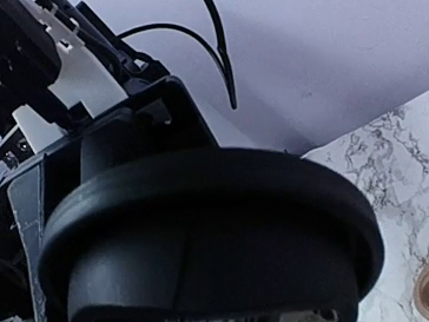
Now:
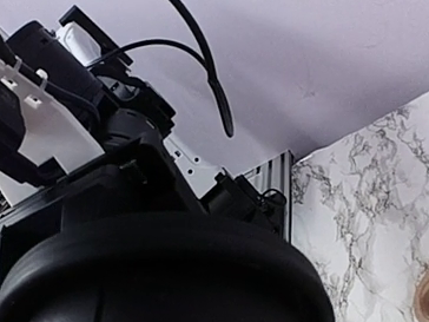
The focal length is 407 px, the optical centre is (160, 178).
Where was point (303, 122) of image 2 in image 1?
[299, 122]
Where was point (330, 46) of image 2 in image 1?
[328, 48]
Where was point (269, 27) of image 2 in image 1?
[268, 28]
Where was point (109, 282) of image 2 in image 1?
moved
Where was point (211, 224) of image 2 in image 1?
moved
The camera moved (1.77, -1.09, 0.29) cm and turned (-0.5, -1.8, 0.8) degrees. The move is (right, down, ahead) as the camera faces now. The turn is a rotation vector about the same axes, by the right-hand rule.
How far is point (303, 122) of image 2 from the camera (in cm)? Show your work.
Same point in image 1: (299, 122)
Lens distortion: too large to triangulate
Depth ≈ 71.1 cm
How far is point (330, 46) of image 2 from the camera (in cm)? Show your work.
Same point in image 1: (328, 48)
Lens distortion: too large to triangulate
Depth ≈ 61.1 cm
